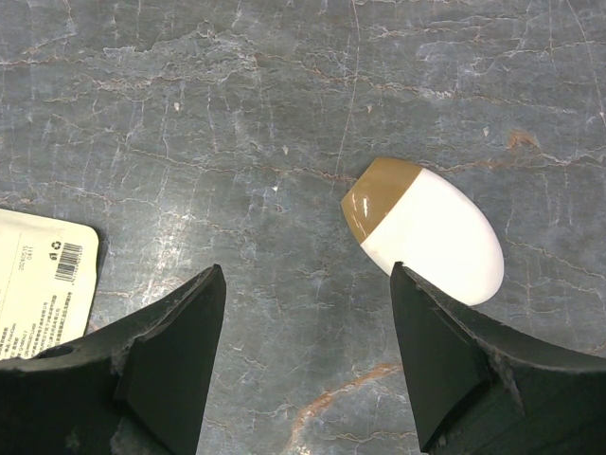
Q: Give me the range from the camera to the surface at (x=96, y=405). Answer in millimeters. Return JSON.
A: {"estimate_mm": 61}
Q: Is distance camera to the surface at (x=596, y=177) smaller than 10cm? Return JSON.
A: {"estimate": false}
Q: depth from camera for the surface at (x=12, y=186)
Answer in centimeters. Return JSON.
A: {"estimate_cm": 25.3}
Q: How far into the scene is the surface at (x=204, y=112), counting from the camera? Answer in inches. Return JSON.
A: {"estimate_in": 10.0}
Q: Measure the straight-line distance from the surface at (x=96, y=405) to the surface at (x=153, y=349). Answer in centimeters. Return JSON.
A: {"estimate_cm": 2.1}
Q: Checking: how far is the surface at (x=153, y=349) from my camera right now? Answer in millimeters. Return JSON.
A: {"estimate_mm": 83}
